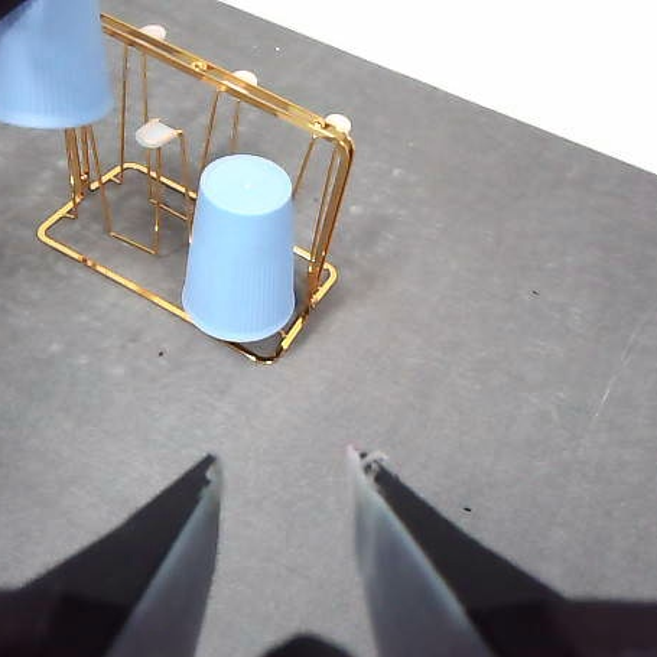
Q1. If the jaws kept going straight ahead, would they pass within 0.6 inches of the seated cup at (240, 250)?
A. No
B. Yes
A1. A

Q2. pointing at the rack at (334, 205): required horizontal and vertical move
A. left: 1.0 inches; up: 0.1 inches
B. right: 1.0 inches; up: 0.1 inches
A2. B

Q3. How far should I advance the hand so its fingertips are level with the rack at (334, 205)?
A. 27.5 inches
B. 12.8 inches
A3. B

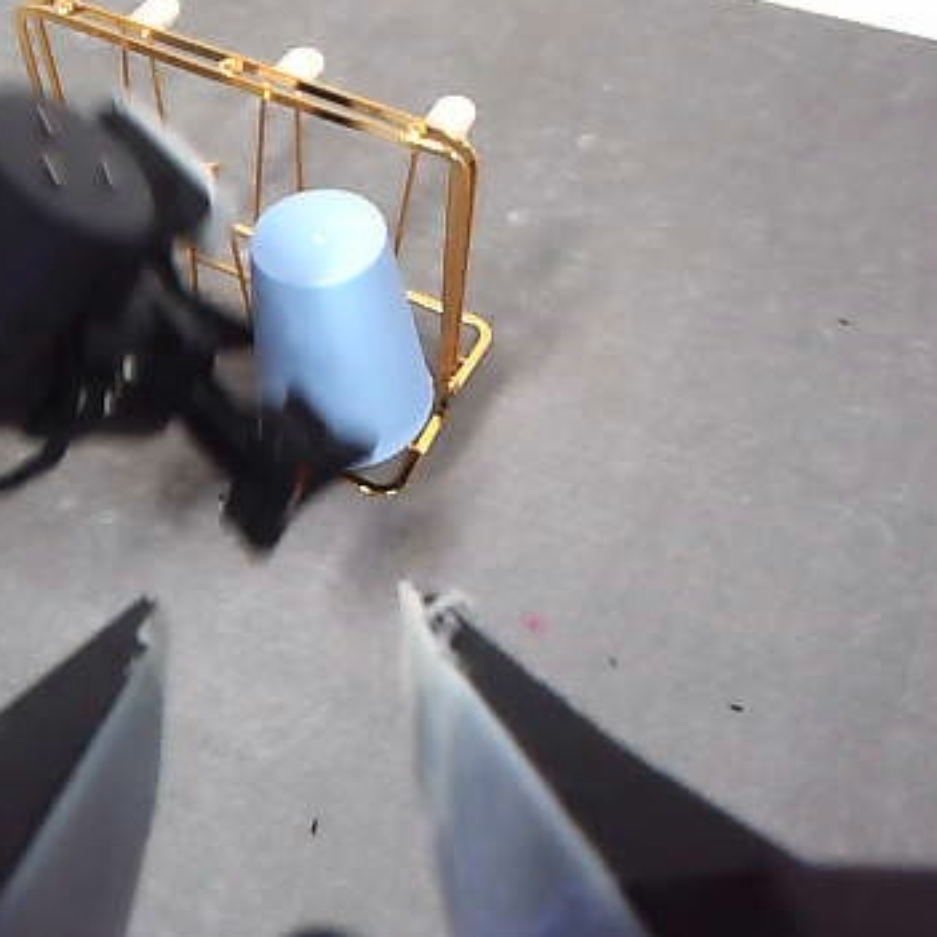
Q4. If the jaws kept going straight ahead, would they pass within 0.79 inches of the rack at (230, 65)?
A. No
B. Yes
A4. A

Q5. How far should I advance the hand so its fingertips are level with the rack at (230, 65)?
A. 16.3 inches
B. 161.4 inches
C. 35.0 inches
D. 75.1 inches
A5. A

